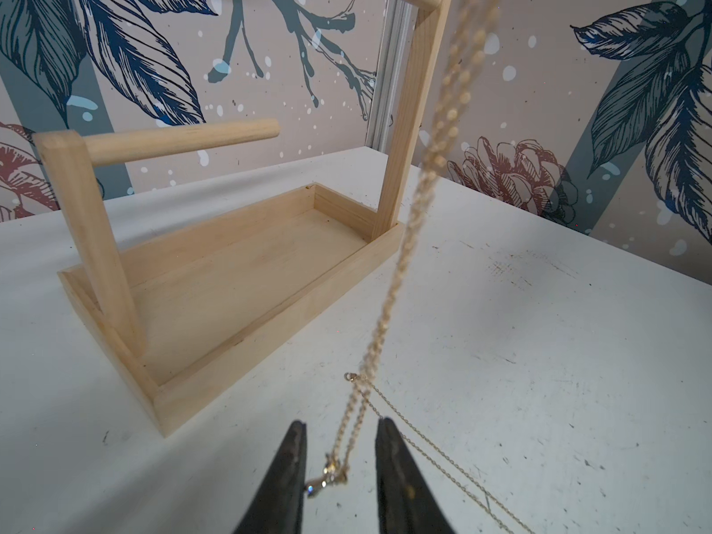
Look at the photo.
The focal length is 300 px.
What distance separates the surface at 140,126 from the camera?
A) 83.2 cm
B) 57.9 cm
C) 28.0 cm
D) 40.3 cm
D
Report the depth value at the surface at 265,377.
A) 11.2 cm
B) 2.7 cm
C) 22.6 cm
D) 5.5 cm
C
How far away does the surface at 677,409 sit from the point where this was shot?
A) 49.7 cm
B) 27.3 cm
B
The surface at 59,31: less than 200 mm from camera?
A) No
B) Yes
A
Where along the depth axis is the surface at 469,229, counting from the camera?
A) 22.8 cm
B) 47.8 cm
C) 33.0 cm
B
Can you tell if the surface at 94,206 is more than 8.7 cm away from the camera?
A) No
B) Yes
B
